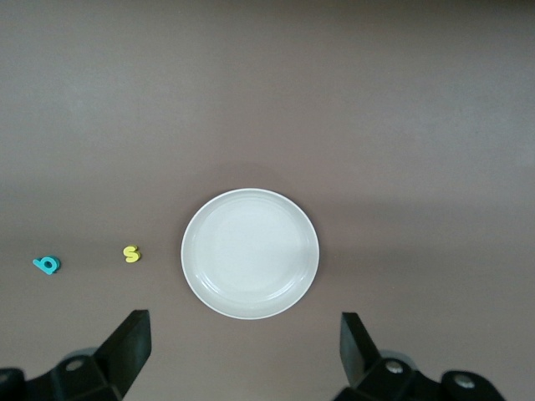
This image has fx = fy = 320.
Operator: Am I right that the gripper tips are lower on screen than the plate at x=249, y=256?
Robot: Yes.
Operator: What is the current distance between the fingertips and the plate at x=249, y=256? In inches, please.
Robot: 12.7 inches.
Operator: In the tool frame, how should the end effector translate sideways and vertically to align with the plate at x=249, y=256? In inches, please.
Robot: 0.6 inches to the left and 2.4 inches down.
